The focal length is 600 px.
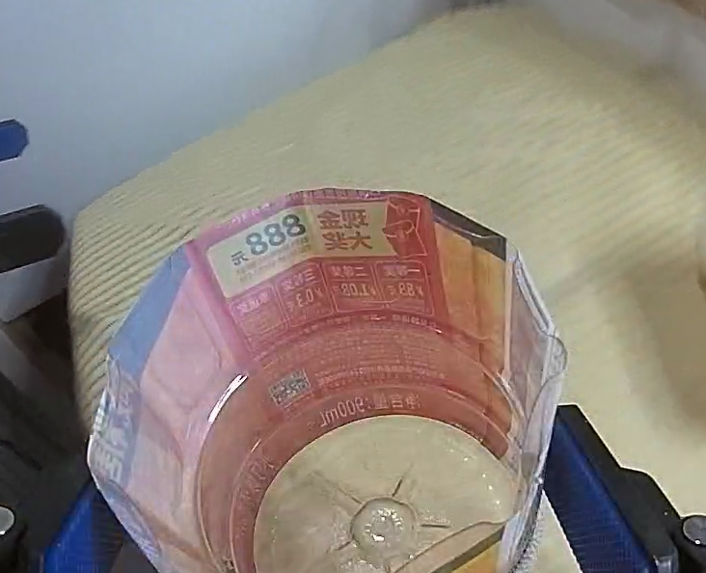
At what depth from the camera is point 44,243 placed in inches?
7.25

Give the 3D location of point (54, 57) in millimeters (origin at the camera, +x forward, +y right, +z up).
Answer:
(432, -254, 190)

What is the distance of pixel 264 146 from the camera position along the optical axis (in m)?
0.434

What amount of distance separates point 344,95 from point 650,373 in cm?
31.6

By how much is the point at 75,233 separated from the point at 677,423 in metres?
0.425

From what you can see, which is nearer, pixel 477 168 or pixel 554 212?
pixel 554 212

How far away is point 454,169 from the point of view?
1.215 feet

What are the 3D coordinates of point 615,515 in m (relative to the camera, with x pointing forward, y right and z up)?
(0.079, 0.040, -0.035)

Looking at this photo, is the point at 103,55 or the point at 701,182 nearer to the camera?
the point at 701,182

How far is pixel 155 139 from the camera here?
1.695 feet

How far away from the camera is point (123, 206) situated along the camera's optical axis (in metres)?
0.434

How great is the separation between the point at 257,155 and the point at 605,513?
390mm

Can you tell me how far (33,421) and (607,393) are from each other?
2.224 ft

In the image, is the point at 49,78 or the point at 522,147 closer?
the point at 522,147

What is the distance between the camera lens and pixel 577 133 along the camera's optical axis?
36.7 centimetres

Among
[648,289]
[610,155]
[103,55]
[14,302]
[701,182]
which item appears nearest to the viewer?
[648,289]

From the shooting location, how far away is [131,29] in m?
0.445

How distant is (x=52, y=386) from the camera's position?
66.4 cm

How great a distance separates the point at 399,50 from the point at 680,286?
32.3 centimetres

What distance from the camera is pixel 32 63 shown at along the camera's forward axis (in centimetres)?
42.7

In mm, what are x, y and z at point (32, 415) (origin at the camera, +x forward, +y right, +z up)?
(669, -406, -171)

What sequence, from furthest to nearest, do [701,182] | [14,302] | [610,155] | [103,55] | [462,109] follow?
[14,302] → [103,55] → [462,109] → [610,155] → [701,182]

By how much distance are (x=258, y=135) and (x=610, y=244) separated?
0.275 metres
